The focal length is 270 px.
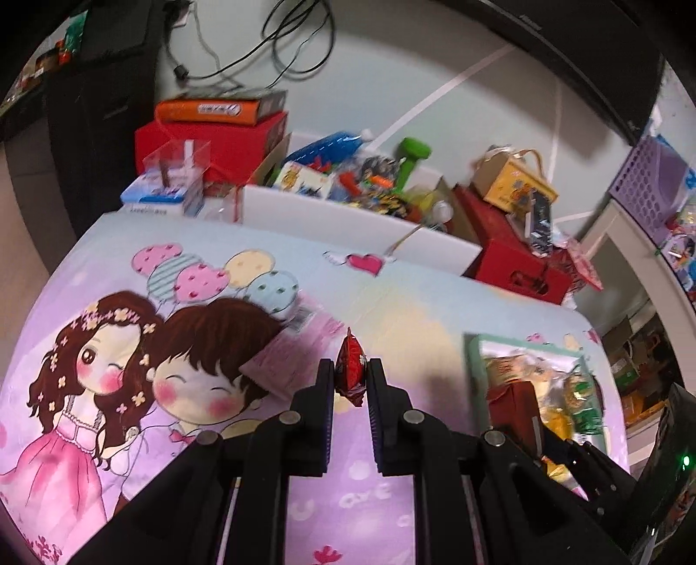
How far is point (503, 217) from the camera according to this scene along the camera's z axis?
0.565 metres

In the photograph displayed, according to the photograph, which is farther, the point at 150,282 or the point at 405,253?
the point at 405,253

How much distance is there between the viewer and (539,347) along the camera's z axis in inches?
13.29

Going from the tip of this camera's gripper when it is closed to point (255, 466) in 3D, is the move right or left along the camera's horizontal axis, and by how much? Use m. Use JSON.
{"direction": "left", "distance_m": 0.023}

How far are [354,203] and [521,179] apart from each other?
42.2 cm

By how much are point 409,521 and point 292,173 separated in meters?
0.545

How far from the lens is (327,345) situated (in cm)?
24.1

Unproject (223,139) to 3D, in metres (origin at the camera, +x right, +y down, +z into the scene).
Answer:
(-0.229, -0.297, 0.394)

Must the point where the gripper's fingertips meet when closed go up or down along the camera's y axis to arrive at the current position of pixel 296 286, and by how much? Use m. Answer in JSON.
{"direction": "up", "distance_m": 0.050}

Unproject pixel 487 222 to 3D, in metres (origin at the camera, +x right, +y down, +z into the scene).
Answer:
(0.305, -0.166, 0.506)

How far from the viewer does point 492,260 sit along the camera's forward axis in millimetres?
477

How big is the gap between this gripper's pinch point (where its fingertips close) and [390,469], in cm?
6.6

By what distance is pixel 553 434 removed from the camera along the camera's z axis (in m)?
0.137

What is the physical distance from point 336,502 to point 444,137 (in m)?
0.730

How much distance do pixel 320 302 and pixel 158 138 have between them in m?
0.478

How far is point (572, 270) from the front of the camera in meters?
0.536

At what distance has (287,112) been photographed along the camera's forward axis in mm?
520

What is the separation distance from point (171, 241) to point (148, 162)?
188 mm

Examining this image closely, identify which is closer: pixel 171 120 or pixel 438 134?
pixel 171 120

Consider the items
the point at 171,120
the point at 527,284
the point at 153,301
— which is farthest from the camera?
the point at 527,284

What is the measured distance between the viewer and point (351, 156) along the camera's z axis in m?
0.565

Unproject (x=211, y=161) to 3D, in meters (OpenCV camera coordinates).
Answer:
(-0.262, -0.268, 0.419)

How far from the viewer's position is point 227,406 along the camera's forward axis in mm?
207

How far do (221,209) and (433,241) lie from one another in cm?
39.2

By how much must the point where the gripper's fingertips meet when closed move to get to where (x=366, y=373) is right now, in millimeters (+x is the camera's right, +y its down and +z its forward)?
(9, -2, -15)

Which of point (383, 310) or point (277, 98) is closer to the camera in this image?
point (383, 310)

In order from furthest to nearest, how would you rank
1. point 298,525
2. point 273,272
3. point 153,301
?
point 273,272
point 153,301
point 298,525
